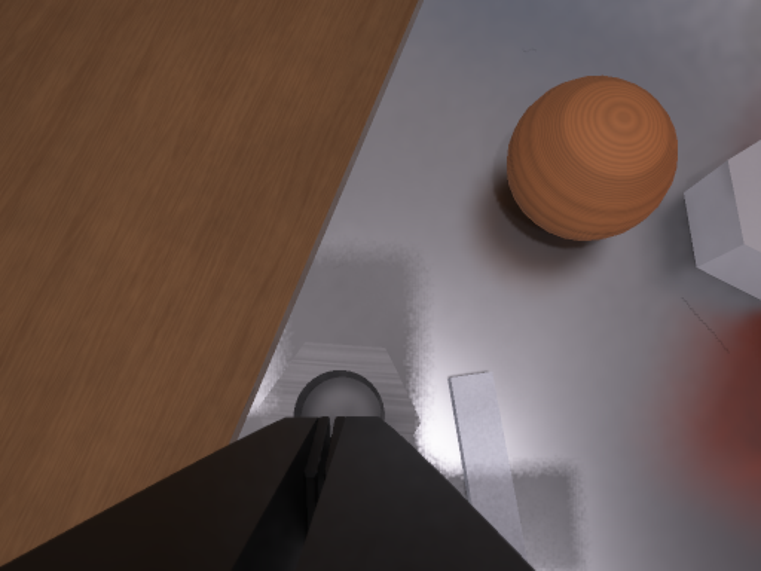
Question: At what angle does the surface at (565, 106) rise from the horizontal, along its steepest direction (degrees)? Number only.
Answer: 38

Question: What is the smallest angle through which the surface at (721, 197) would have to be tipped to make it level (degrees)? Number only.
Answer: 90

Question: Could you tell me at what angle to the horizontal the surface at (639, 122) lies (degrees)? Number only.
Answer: 10

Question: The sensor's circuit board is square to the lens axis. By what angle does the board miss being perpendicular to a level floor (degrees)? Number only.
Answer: 75

